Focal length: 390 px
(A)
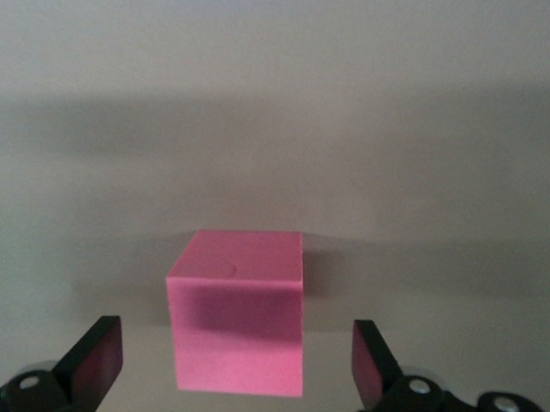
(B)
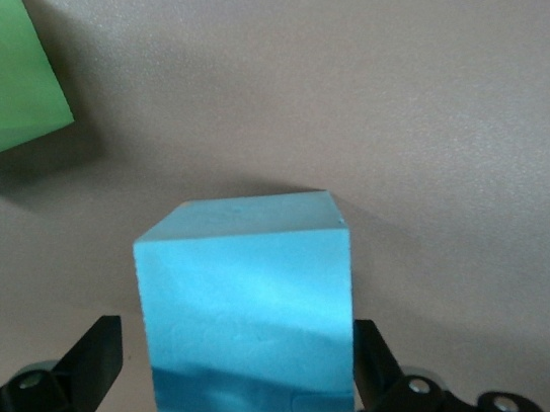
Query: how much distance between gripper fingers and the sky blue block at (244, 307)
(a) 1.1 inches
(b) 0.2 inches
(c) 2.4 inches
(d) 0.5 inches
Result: (c) 2.4 inches
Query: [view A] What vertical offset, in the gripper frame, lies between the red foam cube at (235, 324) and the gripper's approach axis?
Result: up 0.2 inches
